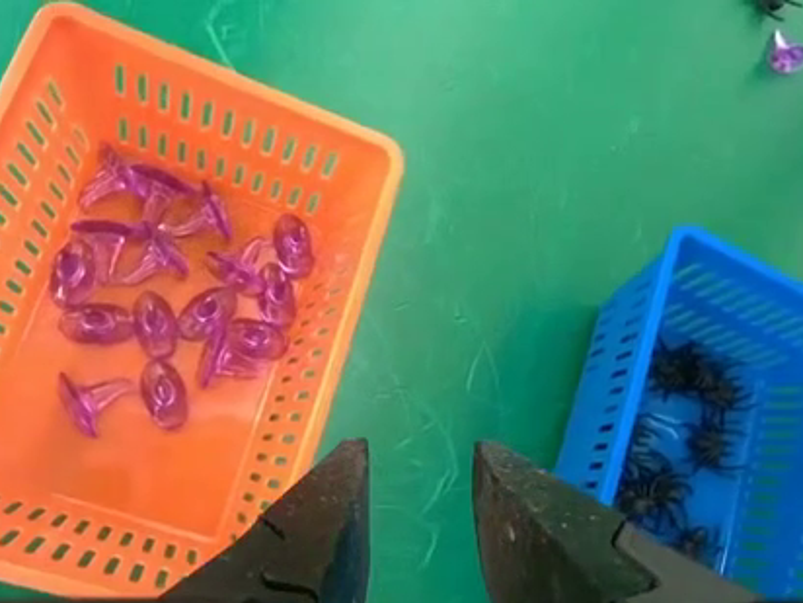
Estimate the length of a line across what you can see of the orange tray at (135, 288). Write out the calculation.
Actual span ≈ 15.2 cm
Endpoints: (11, 582), (229, 70)
Span in the image = √((229 - 11)² + (582 - 70)²) = 556 px
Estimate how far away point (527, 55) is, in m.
0.284
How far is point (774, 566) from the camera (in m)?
0.249
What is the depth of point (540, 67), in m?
0.285
